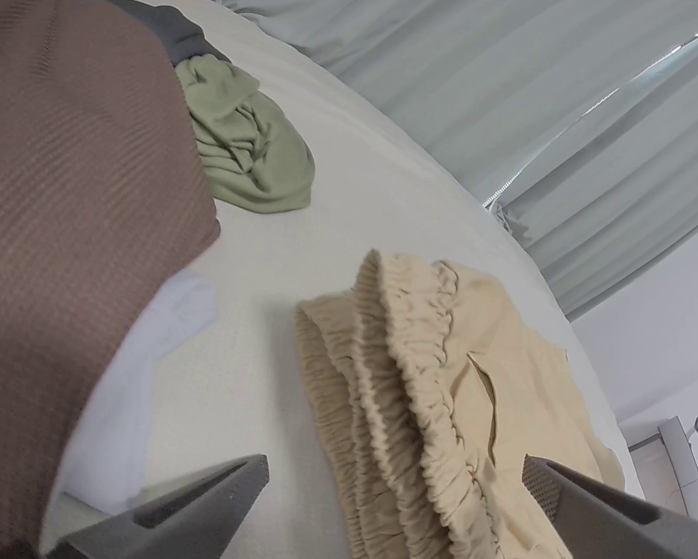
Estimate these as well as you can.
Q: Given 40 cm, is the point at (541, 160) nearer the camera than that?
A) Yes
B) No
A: B) No
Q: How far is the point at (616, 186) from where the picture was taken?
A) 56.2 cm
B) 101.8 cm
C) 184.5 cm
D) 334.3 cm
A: B) 101.8 cm
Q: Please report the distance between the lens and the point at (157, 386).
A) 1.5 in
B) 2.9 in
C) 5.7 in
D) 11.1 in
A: B) 2.9 in
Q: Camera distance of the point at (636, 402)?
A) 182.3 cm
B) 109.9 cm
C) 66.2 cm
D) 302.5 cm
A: B) 109.9 cm
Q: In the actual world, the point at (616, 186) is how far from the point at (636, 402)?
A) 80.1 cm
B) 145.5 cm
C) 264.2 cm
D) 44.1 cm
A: B) 145.5 cm
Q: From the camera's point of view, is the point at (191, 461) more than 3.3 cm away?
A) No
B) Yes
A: B) Yes
